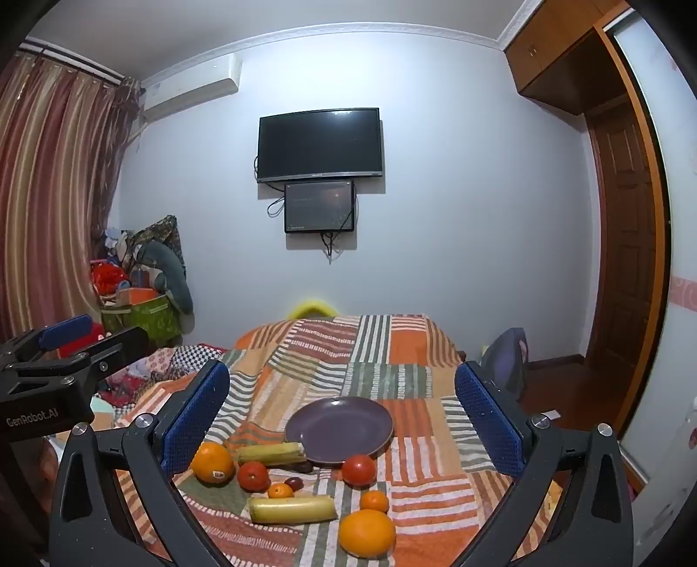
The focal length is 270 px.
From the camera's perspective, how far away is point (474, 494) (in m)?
0.25

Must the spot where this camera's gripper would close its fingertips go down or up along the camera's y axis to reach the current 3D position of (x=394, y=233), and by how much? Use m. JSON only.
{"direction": "up", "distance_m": 0.347}

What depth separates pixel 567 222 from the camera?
132.4cm

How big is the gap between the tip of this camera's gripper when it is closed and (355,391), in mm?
524

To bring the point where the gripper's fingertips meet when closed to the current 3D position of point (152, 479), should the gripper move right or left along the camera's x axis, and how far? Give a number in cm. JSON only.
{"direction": "left", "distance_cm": 4.8}

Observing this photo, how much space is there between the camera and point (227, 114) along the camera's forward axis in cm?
140.1

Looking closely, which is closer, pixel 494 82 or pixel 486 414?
pixel 486 414

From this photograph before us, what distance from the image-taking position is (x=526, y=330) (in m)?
1.49

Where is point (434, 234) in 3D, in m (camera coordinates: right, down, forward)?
(0.530, -0.308, 1.438)

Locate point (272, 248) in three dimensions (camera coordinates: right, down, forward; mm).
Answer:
(-397, -237, 1530)

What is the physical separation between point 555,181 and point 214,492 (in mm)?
2172

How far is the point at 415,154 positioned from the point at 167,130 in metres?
1.76

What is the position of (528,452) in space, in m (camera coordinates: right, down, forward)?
(0.058, 0.050, 0.056)

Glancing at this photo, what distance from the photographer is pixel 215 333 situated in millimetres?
1657

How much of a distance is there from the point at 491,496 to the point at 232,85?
7.043 ft

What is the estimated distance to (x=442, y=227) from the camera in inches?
56.16

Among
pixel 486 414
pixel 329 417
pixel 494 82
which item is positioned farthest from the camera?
pixel 494 82

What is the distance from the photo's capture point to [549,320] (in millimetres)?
1459

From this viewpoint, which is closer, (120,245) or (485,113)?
(485,113)

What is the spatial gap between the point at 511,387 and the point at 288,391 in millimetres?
1286

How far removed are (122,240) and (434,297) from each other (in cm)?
207.9

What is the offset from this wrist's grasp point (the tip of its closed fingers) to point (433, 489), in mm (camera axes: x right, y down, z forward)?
(124, 235, 145)

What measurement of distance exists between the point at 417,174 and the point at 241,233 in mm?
1092

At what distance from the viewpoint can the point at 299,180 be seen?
140.2cm

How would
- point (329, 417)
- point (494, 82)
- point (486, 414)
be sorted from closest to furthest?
point (486, 414)
point (329, 417)
point (494, 82)

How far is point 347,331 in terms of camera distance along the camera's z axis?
2.706ft

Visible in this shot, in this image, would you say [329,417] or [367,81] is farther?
[367,81]
